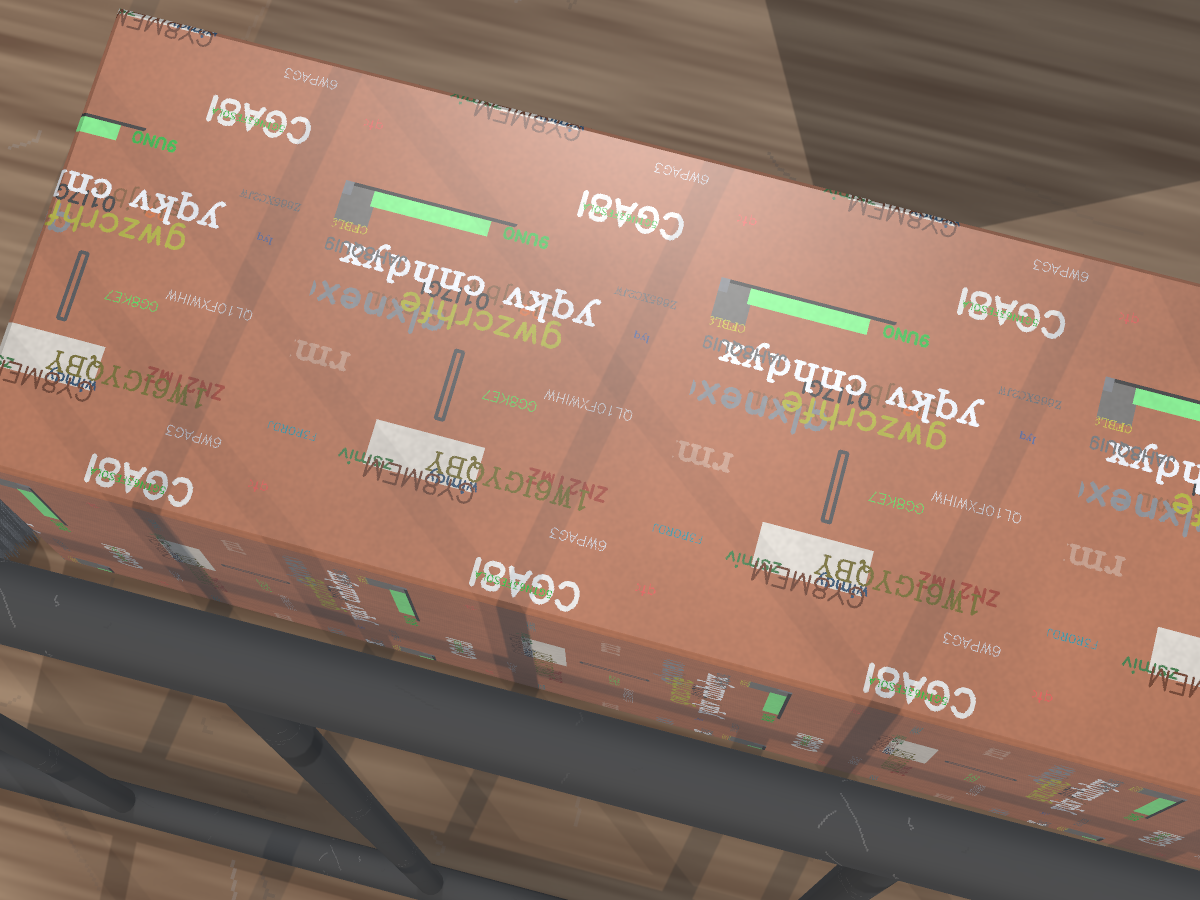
Distance between the spot at <310, 188> and the spot at <639, 539> please
(Unit: inches)
2.7 inches.
What's the distance between the spot at <431, 594> and the spot at <574, 312> (inches)?
1.7 inches.
How far from the camera would you say the spot at <639, 539> is (inches)?
12.8 inches.
For this image, determine the depth of the spot at <791, 193>. (Unit: inches)
13.3 inches.
